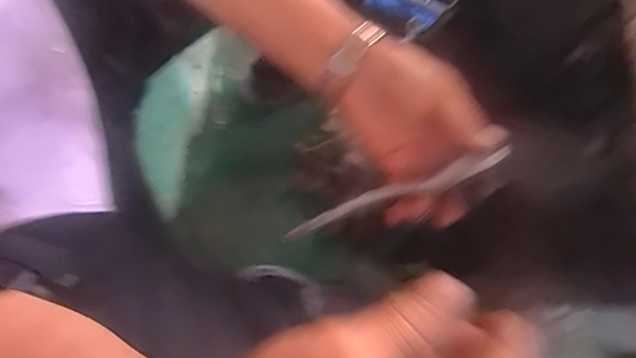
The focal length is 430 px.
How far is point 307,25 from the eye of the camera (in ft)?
1.028

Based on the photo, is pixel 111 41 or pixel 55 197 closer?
pixel 55 197

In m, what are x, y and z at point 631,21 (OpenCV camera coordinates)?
(0.227, -0.114, 0.312)

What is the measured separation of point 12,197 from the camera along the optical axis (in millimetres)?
320

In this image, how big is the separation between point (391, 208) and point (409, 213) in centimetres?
1.3

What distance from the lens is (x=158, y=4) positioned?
0.634 meters

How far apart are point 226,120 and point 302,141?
15.3 cm

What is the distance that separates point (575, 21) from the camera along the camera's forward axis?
0.422 meters

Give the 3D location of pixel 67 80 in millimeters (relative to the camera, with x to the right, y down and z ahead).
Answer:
(-216, -85, 372)

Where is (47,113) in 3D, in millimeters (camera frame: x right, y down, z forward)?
(-228, -55, 362)

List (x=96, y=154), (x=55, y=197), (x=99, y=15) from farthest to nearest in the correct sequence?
(x=99, y=15)
(x=96, y=154)
(x=55, y=197)

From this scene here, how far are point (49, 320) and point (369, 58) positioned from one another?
10.15 inches

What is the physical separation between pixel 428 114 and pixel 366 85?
0.049 meters

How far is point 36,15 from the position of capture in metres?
0.347

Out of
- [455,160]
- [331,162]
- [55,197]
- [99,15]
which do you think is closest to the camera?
[455,160]

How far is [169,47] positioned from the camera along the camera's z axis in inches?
25.45

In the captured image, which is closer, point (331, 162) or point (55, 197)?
point (55, 197)

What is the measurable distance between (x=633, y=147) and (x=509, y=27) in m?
0.228

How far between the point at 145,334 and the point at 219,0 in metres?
0.236

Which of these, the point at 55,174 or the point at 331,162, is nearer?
the point at 55,174

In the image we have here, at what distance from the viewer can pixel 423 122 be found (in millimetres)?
302

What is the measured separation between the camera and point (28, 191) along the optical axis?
0.323 metres

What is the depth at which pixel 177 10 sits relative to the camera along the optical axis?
2.109 ft
